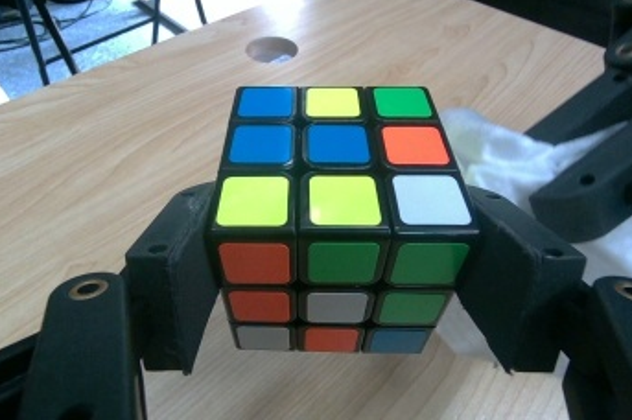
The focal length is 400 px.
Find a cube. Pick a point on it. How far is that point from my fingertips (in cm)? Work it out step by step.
Where the fingertips would meet: at (332, 226), depth ~ 11.4 cm
Cube: at (341, 214), depth ~ 7.5 cm
Ahead = object depth - fingertip depth = 7.5 - 11.4 = -3.9 cm
Right of the fingertips ~ -0.1 cm
Down from the fingertips ~ -0.5 cm
Distance = sqrt(ahead**2 + right**2 + down**2) = sqrt((-3.9)**2 + (-0.1)**2 + (-0.5)**2) = 3.9 cm
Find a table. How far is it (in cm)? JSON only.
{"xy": [46, 179], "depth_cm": 26.6}
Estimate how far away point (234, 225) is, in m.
0.07
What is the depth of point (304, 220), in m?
0.07
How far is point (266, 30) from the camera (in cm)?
40.6
